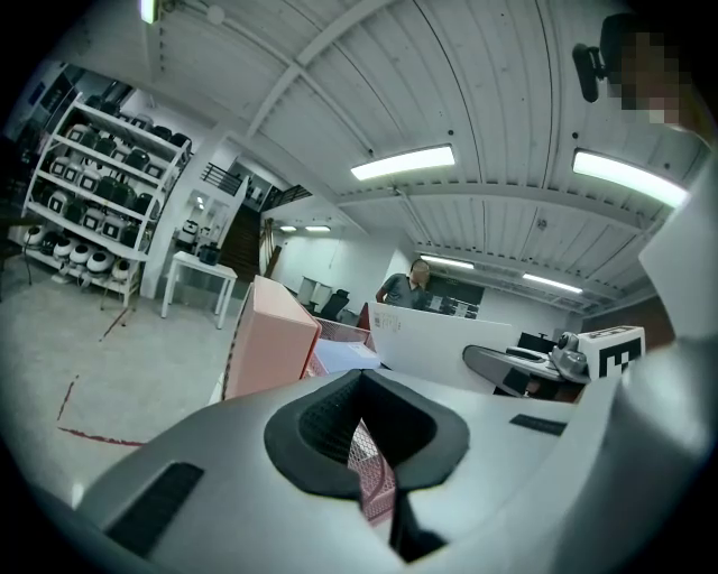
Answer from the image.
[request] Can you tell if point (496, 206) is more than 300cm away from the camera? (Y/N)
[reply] N
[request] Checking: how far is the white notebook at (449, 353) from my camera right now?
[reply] 18cm
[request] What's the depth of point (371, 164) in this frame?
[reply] 158cm
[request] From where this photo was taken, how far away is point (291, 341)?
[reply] 14cm
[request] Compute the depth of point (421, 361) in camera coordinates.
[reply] 21cm
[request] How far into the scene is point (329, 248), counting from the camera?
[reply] 466cm
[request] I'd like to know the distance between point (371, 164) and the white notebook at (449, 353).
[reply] 197cm
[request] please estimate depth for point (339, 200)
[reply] 313cm
